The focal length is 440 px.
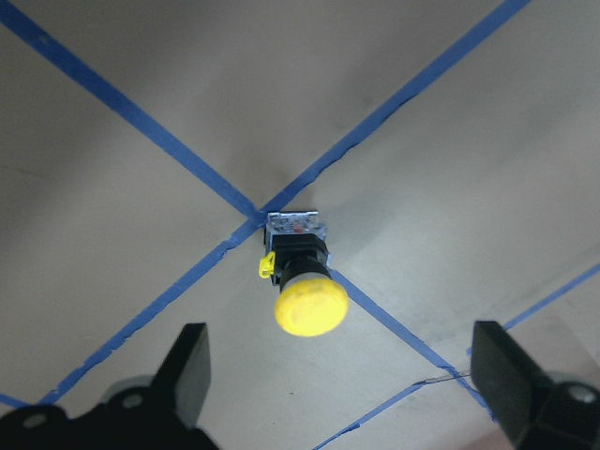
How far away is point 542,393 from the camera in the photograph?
0.347 ft

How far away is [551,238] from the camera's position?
329 mm

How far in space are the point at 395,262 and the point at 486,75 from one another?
136 mm

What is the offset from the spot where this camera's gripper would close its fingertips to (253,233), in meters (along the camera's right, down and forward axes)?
(-0.046, -0.032, 0.117)

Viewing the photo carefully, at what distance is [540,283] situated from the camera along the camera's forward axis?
35.7 centimetres

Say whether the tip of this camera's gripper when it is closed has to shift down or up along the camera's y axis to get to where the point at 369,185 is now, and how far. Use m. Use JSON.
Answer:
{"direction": "up", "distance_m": 0.062}

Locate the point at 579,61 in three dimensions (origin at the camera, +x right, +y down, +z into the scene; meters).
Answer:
(0.155, -0.093, 0.249)

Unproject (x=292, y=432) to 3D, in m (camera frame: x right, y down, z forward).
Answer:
(-0.015, 0.198, 0.414)

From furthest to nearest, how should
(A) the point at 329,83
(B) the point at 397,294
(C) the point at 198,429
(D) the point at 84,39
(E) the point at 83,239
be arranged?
(B) the point at 397,294 → (E) the point at 83,239 → (A) the point at 329,83 → (D) the point at 84,39 → (C) the point at 198,429

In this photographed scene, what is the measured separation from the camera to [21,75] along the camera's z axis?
20.1cm

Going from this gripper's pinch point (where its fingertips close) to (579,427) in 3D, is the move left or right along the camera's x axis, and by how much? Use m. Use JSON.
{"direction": "right", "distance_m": 0.043}

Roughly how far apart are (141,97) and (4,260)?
0.133m

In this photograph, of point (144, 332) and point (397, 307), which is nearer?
point (144, 332)

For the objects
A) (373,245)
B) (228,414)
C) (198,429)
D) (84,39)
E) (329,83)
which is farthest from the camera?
(228,414)

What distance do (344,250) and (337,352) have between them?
0.107m

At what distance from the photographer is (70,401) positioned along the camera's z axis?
33.3 centimetres

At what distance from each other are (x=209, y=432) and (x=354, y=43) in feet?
1.123

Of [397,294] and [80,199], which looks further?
[397,294]

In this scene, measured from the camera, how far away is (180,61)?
21.0 centimetres

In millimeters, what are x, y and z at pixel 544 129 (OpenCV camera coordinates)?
(147, -58, 272)

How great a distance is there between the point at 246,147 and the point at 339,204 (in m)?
0.071

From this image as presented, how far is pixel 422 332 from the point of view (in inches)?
14.35

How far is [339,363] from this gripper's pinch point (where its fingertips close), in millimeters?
223

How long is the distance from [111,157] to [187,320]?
0.129m

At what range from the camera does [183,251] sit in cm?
27.5

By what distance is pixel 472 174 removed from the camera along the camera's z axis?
0.281 m

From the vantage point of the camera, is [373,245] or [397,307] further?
[397,307]
